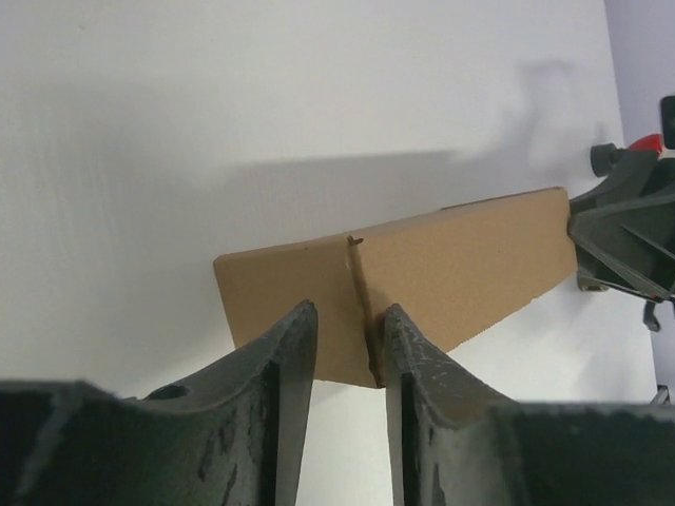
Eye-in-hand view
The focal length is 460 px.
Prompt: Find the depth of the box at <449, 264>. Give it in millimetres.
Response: 173 millimetres or so.

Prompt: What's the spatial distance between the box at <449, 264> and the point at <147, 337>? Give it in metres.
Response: Around 0.124 metres.

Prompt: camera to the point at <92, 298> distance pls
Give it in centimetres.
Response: 17.6 centimetres, roughly.

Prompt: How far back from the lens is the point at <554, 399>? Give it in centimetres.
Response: Looks like 41.5 centimetres.

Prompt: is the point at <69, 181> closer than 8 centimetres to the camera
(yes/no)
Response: no

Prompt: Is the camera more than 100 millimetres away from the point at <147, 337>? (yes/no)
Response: yes

